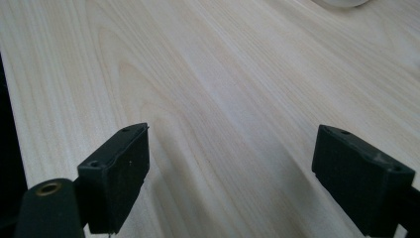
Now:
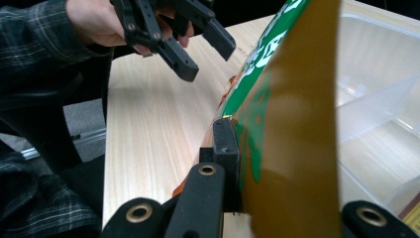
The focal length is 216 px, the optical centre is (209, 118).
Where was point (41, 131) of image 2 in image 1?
out of view
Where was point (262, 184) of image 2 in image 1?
moved
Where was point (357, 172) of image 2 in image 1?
out of view
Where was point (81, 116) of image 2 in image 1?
out of view
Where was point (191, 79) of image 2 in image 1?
moved
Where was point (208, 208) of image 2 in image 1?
on the gripper
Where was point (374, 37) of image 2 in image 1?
out of view
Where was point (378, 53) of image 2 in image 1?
out of view
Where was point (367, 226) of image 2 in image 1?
on the gripper
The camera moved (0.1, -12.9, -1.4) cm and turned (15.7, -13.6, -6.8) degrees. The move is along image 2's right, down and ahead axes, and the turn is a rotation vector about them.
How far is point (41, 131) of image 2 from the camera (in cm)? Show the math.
Match in image 1: out of view, so can't triangulate
Depth ≈ 40.6 cm
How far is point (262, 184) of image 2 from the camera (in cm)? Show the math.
Match in image 1: it moved, so can't triangulate
Depth ≈ 6.6 cm
